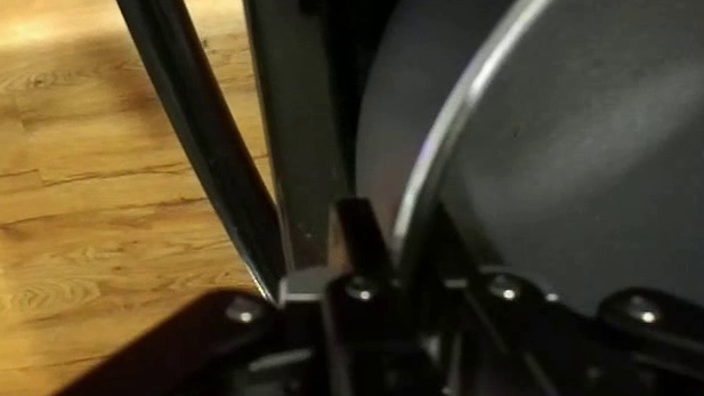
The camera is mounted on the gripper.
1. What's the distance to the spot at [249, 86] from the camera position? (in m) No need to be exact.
Close to 1.24 metres.
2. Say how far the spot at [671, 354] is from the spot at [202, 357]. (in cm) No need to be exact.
roughly 6 centimetres
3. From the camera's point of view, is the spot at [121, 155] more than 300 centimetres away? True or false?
false
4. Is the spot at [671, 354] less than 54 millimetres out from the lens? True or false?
false
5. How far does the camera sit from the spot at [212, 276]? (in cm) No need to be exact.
Its depth is about 145 centimetres.
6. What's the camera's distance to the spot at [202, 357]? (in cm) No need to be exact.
Estimated at 11 centimetres.
